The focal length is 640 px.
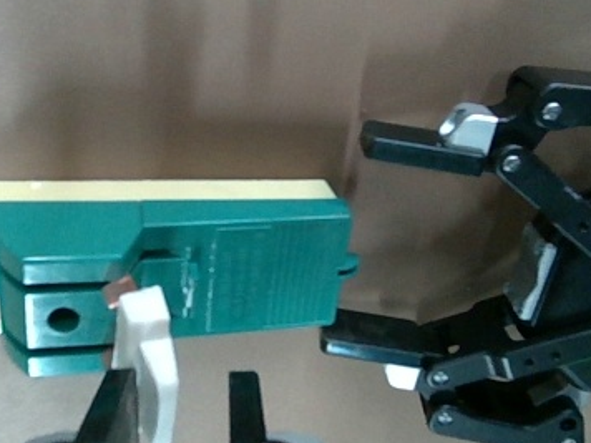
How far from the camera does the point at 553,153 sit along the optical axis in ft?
0.831

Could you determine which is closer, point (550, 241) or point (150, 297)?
point (150, 297)

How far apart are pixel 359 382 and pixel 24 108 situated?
0.176m

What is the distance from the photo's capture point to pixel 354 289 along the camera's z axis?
25.7cm

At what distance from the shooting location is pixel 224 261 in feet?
0.658

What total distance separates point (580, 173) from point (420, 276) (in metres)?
0.074

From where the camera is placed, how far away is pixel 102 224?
0.185 meters

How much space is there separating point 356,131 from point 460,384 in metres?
0.098

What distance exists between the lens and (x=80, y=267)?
17.2cm

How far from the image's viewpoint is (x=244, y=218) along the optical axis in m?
0.198

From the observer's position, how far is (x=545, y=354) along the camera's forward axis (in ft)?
0.751

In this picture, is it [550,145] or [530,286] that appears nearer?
[530,286]

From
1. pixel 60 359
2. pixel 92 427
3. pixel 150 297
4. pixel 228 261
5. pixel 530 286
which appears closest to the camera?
pixel 92 427

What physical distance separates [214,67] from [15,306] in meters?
0.094

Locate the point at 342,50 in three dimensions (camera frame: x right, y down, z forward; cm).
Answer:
(1.5, -5.6, 21.1)

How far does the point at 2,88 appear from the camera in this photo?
185 mm

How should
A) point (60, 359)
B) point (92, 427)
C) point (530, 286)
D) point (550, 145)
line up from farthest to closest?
1. point (550, 145)
2. point (530, 286)
3. point (60, 359)
4. point (92, 427)

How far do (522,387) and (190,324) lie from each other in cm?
13.5

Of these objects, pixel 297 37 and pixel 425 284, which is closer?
pixel 297 37

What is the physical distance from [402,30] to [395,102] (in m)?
0.025

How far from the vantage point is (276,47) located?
0.668ft

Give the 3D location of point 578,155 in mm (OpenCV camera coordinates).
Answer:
(109, -26, 257)

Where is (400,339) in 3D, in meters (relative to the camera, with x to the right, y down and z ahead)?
(0.038, 0.043, 0.243)
